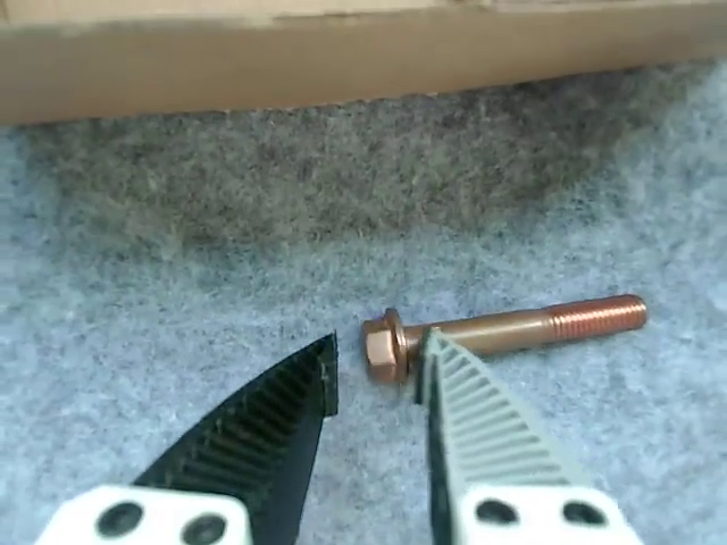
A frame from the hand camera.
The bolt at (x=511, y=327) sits 12.4 cm from the camera.
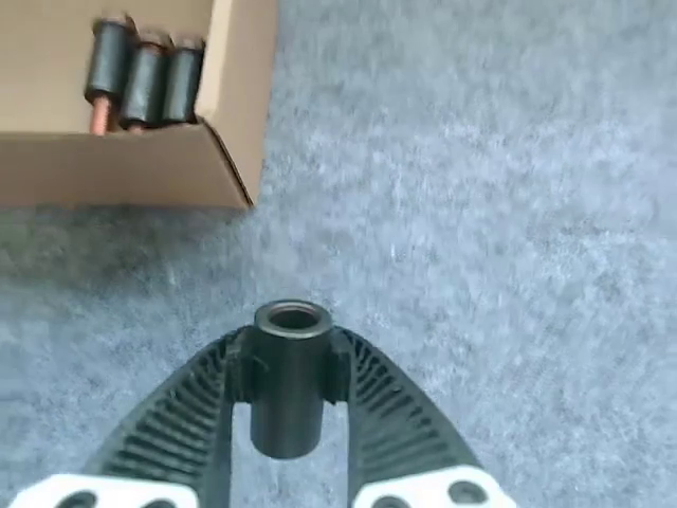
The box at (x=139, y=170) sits 17.6 cm from the camera.
